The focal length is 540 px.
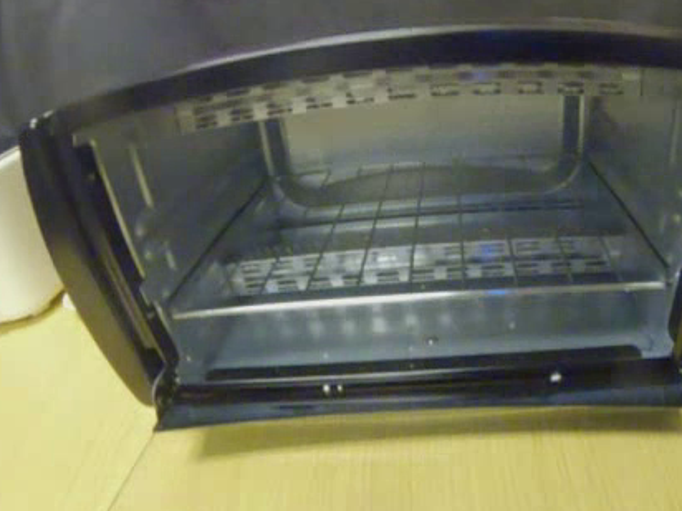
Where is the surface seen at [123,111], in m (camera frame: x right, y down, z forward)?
(-0.083, -0.064, 0.184)

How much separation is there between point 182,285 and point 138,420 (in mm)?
101

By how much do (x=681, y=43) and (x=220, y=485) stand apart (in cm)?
28.6

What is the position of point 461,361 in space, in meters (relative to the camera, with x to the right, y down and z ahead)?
(0.052, 0.052, 0.227)

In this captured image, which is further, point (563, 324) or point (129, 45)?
point (129, 45)

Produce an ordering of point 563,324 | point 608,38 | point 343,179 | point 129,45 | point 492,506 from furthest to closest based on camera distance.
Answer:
point 129,45 > point 343,179 > point 563,324 > point 492,506 > point 608,38

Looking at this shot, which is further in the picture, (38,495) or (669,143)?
(38,495)

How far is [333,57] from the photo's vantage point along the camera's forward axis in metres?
0.167

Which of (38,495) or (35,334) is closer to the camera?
(38,495)

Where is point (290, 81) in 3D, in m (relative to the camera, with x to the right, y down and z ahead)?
(-0.020, -0.067, 0.174)

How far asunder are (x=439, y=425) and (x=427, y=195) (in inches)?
7.77

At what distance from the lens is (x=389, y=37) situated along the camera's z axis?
0.529 ft

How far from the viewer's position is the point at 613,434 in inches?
8.61

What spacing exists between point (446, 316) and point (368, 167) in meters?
0.196

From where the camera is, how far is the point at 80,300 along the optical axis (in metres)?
0.225

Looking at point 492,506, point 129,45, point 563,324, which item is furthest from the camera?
point 129,45

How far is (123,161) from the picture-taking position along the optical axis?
0.716ft

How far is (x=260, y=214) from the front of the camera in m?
0.369

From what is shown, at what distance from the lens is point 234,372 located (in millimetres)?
249

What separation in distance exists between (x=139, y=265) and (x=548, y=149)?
292mm

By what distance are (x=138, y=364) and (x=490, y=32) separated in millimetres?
212

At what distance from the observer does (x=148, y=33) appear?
65.3 centimetres

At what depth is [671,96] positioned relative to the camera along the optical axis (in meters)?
0.161
